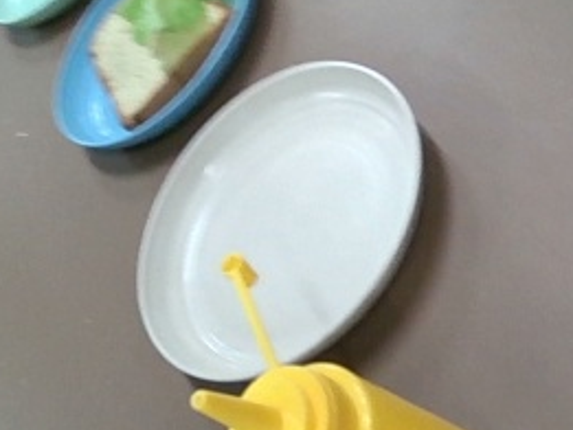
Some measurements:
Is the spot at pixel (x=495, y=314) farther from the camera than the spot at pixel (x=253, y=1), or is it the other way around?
spot at pixel (x=253, y=1)
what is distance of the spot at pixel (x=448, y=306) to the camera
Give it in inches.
16.0
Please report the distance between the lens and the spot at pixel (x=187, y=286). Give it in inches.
20.4
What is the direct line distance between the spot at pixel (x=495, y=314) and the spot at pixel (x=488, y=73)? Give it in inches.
5.7
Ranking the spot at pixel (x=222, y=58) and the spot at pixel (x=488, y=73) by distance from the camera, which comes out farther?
spot at pixel (x=222, y=58)
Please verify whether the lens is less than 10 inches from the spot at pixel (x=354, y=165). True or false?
False
